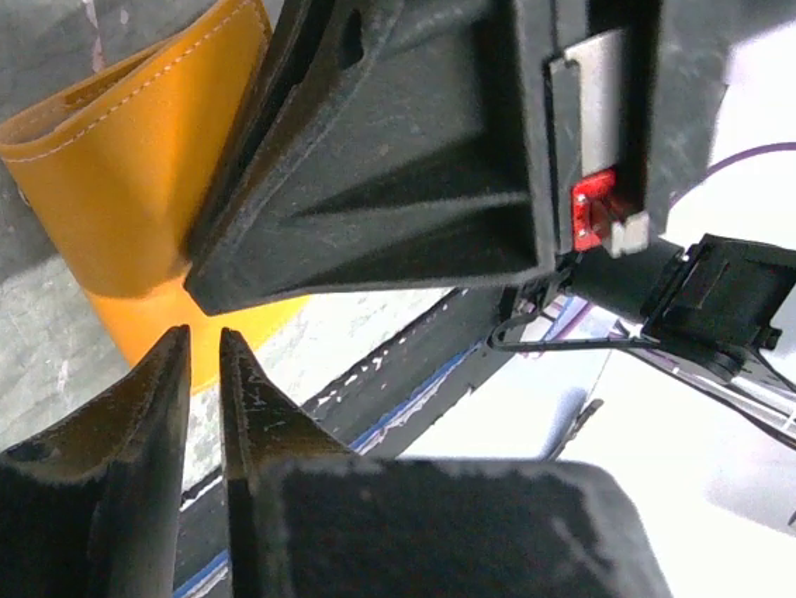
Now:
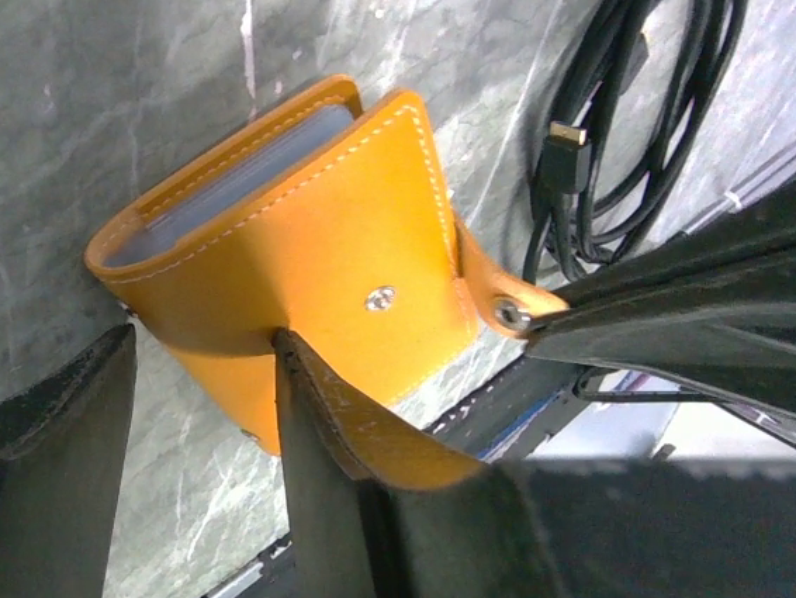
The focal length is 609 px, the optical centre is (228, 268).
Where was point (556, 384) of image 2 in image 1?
[473, 337]
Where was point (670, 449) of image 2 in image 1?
[599, 404]
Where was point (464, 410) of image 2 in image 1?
[377, 361]
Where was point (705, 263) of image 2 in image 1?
moved
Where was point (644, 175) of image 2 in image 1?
hidden
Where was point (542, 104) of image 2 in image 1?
hidden
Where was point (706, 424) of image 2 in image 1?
[632, 378]
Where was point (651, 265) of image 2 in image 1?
moved
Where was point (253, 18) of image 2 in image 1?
out of view
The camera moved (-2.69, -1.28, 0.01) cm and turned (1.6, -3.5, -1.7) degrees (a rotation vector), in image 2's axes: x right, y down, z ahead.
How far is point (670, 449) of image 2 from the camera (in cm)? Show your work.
Same point in image 1: (599, 404)
Lens distortion: small
Without the rotation = (599, 404) rotated by (-1.6, 3.5, 1.7) degrees = (650, 440)
Shift in x = 650 - 670 = -20 px
Pixels from centre = 650 - 228 = 422 px
Depth = (focal length · move right - pixels from centre · move ahead) / shift = (609 · (-2.69) - 422 · 0.01) / (-20) = (-1638.21 - 4.22) / (-20) = -1642.43 / (-20) = 82.1 cm
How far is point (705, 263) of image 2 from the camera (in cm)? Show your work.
Same point in image 1: it moved, so can't triangulate
Depth ≈ 12.5 cm
